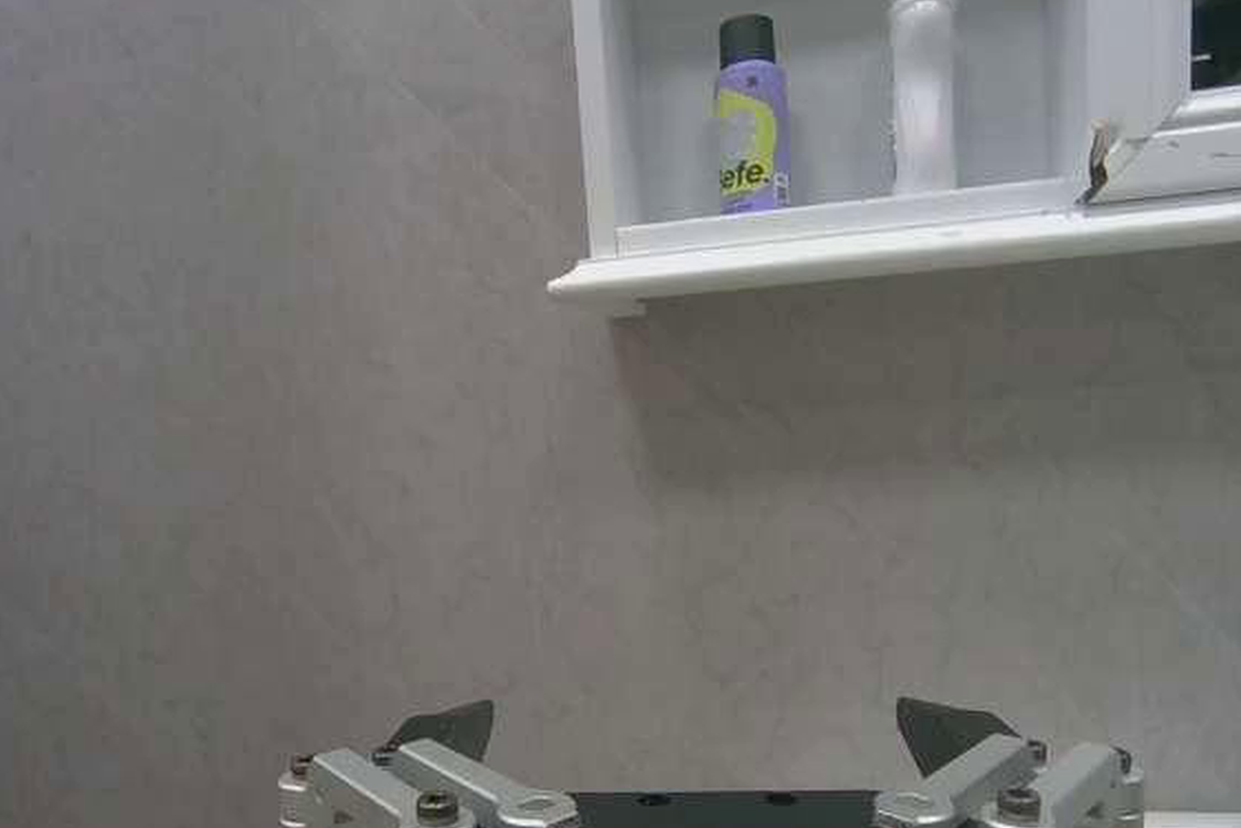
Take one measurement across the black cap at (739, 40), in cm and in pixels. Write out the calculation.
Actual span: about 3.2 cm
Edges: (720, 43), (774, 35)
Span in pixels = sqrt((774 - 720)^2 + (43 - 35)^2) = 55 px
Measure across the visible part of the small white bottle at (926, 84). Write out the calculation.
Actual span: about 3.2 cm
Edges: (896, 85), (953, 84)
Span in pixels = sqrt((953 - 896)^2 + (85 - 84)^2) = 57 px
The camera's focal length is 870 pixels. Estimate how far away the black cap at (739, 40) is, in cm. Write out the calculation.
Distance = focal length * actual span / span in pixels = 870 * 3.2 / 55 = 50.6 cm
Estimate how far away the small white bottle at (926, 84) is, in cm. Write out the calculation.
Distance = focal length * actual span / span in pixels = 870 * 3.2 / 57 = 48.8 cm
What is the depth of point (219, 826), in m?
0.743
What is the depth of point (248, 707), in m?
0.720
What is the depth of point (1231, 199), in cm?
42.9
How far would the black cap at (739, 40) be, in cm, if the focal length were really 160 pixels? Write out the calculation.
Distance = focal length * actual span / span in pixels = 160 * 3.2 / 55 = 9.3 cm
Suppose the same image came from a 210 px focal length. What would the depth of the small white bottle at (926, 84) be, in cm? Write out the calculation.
Distance = focal length * actual span / span in pixels = 210 * 3.2 / 57 = 11.8 cm
